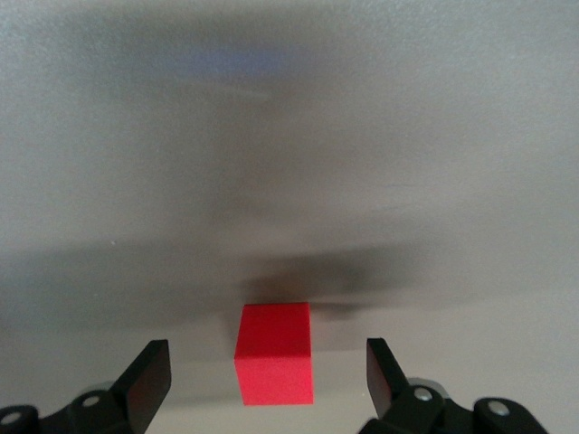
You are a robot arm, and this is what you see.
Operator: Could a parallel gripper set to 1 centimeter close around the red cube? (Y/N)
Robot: N
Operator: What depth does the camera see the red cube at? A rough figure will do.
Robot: 17 centimeters
